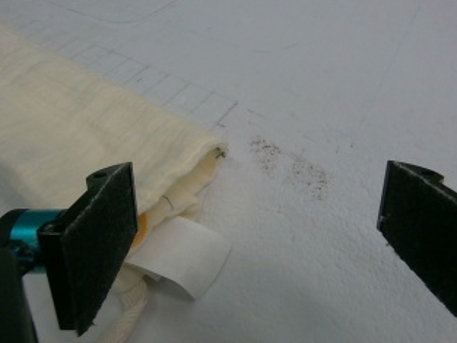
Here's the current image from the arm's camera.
Operator: Ignore everything else; how wide is the little white tag? Use mm.
Robot: approximately 36 millimeters
